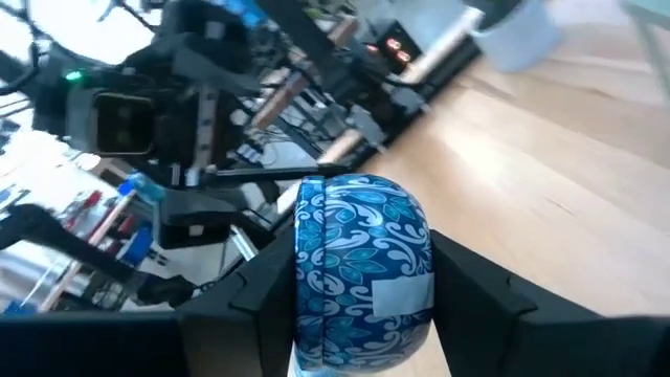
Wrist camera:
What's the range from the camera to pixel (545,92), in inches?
16.8 inches
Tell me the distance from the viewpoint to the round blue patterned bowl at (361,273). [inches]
3.2 inches
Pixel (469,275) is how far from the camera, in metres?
0.074 metres
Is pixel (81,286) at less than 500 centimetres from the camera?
yes
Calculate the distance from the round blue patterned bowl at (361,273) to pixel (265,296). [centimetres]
2.6 centimetres
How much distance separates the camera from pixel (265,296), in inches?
2.5 inches
